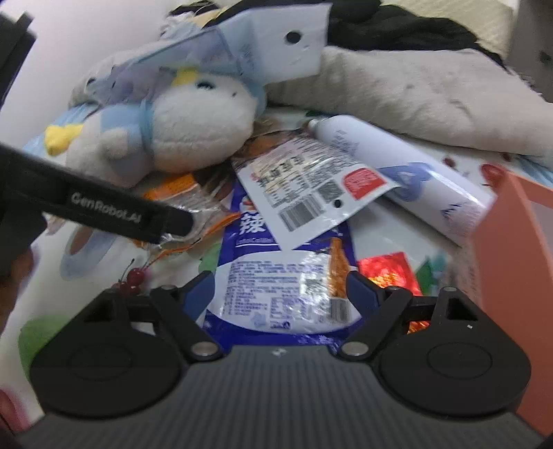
> camera to the blue packet at (283, 287) distance pls
I need it in mm. Just the number.
178
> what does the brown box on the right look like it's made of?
Cardboard
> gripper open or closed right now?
The gripper is open, with a gap between its two black fingers.
> what is distance of the spot at (364, 183) to the camera
I need it in mm. Just the number.
207
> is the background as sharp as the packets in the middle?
No, the background at the top right looks softer and blurrier than the packets.
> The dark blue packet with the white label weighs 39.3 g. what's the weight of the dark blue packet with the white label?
It weighs 39.3 g.
